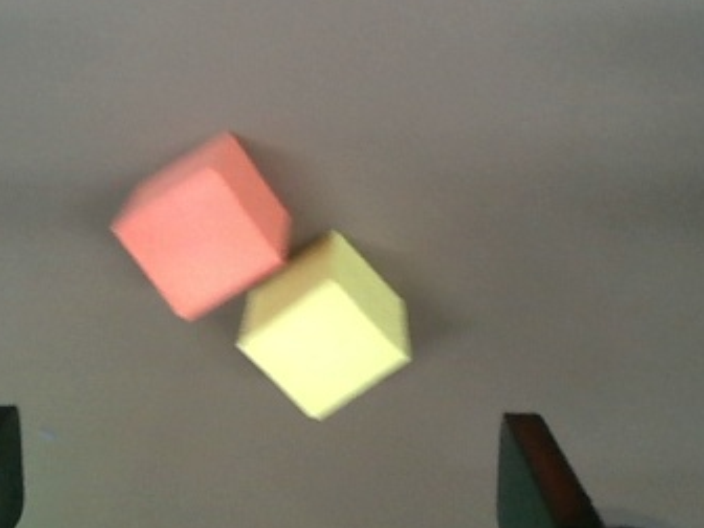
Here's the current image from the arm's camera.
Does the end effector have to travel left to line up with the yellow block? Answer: no
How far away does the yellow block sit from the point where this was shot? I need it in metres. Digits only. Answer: 0.41
